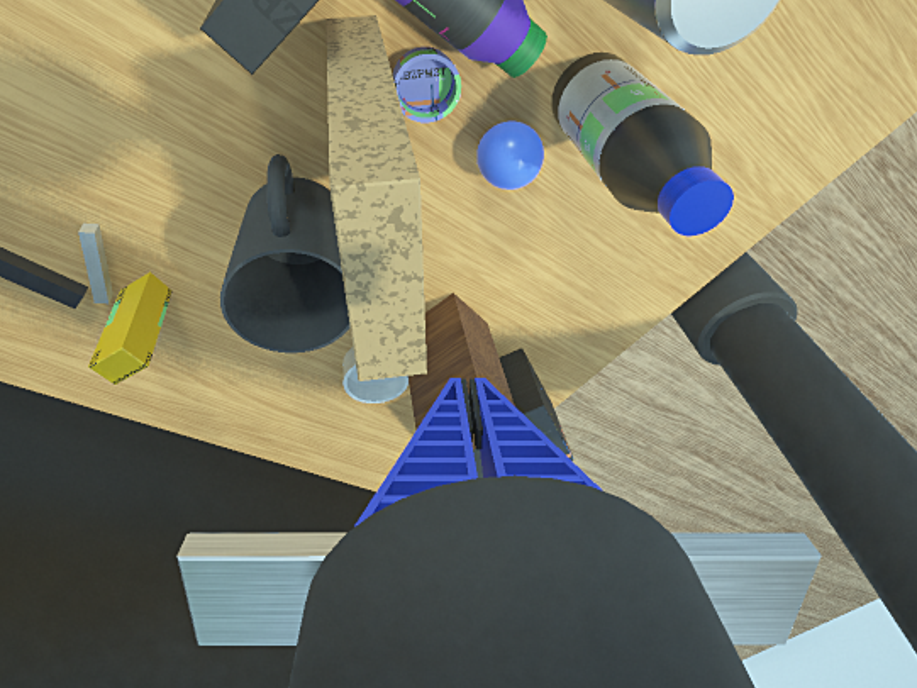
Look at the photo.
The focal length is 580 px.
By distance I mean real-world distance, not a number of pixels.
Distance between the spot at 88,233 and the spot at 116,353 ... 8.5 cm
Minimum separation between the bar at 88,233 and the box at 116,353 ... 0.6 cm
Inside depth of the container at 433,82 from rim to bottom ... 1.4 cm
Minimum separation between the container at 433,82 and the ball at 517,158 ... 2.8 cm
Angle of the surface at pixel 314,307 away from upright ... 3°
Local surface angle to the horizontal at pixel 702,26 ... 0°
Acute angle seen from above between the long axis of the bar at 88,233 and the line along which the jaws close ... 80°
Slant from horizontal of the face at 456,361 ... 90°
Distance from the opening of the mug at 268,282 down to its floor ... 8.4 cm
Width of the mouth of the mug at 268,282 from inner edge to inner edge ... 7.5 cm
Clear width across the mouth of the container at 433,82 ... 3.5 cm
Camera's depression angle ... 44°
